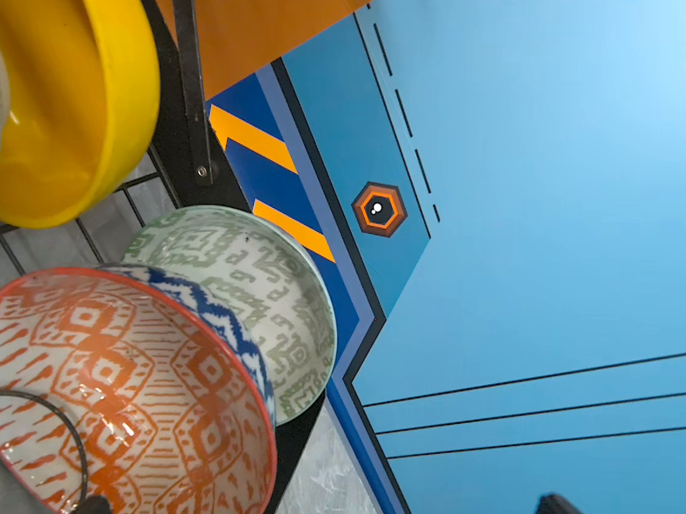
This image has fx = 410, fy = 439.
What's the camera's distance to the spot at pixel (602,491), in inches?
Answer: It's about 15.9 inches away.
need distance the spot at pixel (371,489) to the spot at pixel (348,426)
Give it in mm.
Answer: 75 millimeters or so.
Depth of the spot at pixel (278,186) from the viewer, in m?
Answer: Maybe 0.374 meters.
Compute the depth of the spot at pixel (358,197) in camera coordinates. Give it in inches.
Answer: The spot at pixel (358,197) sits about 14.2 inches away.
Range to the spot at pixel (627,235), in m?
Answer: It's about 0.316 meters away.
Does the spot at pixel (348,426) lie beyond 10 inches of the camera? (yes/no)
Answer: Yes
